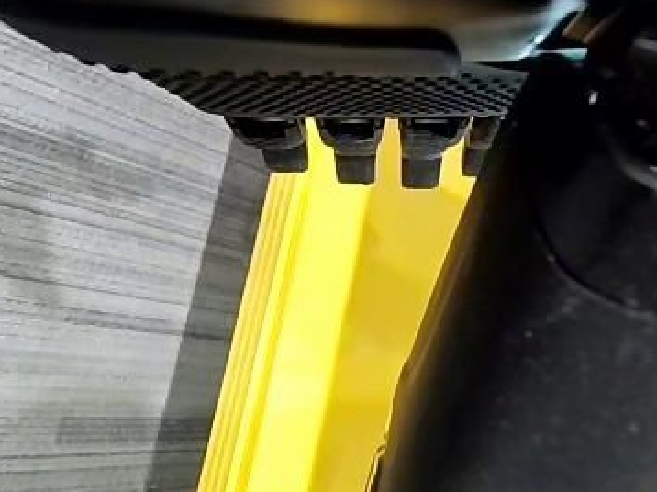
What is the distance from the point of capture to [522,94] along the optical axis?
2.70 inches

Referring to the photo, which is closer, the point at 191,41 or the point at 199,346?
the point at 191,41

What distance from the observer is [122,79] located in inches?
23.56

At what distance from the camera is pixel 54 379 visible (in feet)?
1.967

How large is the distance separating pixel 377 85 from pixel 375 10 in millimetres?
28

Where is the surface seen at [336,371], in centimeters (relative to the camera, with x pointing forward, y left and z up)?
(58.6, -1.1, -12.9)

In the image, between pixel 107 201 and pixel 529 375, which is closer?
pixel 529 375

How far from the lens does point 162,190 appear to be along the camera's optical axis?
2.096 feet

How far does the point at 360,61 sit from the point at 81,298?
600mm

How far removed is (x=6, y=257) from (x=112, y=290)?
0.101 metres

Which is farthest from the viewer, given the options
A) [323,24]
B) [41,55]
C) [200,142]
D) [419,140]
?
[200,142]

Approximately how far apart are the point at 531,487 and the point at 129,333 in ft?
2.002

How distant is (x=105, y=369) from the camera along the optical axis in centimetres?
62.7

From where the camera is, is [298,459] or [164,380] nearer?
[298,459]

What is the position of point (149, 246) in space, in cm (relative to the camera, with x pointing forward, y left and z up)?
(63.8, 19.2, 0.0)

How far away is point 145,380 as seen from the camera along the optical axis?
25.80 inches

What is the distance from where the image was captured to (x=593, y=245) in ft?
0.201

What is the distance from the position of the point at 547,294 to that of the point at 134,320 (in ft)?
2.044

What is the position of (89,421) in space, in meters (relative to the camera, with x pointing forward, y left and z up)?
(0.624, 0.244, -0.180)

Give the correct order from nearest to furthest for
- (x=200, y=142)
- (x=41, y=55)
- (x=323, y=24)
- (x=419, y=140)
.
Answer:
(x=323, y=24)
(x=419, y=140)
(x=41, y=55)
(x=200, y=142)

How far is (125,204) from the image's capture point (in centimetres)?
61.8

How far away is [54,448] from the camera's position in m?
0.607
